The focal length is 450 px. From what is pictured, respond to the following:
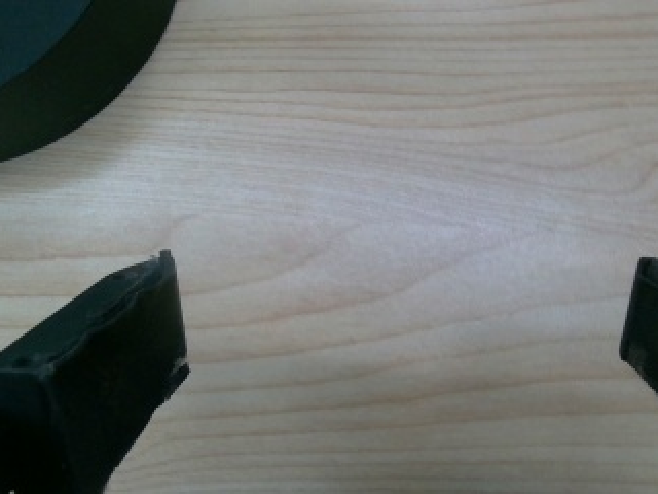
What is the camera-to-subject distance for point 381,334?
134 millimetres

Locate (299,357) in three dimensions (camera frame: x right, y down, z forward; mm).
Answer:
(-9, 33, 135)

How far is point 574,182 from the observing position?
13.5 centimetres

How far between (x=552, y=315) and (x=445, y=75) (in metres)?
0.085

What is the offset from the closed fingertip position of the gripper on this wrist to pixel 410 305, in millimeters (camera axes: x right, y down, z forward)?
(7, 11, 23)

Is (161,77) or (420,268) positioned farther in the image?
(161,77)

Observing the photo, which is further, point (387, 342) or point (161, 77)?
point (161, 77)

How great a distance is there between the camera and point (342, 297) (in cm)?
13.7

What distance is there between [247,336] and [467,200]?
0.080 metres

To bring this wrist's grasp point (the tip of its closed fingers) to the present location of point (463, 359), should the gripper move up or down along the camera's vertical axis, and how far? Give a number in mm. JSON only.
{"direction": "down", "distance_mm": 27}

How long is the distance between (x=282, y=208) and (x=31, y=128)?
0.083 m

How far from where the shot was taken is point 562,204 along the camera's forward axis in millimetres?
134

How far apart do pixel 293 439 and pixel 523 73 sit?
0.137 m

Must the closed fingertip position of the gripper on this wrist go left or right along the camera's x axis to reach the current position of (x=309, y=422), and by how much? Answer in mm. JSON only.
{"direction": "left", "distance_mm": 24}

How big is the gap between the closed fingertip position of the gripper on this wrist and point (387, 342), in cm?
3.1

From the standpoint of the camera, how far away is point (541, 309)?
12.9cm

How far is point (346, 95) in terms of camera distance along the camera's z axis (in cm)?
14.9

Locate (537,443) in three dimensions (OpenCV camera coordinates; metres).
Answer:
(0.060, 0.056, 0.123)

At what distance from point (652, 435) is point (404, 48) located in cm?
14.2

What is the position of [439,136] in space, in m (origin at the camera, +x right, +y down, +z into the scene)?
(0.036, -0.036, 0.143)

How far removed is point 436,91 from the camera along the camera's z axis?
0.479ft

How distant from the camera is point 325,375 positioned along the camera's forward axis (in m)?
0.133

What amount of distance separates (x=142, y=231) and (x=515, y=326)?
120 mm

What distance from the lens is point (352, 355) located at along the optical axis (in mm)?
134
